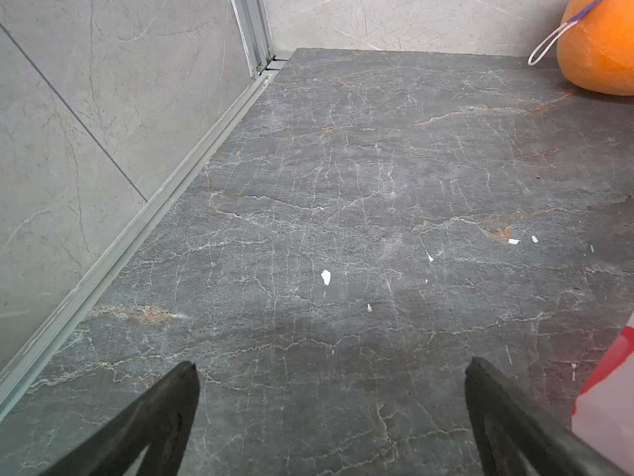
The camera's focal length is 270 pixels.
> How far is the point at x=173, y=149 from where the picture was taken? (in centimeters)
34.0 cm
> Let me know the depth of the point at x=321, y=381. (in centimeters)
14.9 cm
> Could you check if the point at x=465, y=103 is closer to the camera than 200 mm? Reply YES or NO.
NO
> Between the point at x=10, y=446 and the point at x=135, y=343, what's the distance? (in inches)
2.6 in
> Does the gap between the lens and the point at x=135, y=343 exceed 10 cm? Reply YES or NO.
YES
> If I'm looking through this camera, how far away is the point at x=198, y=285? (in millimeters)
193 mm
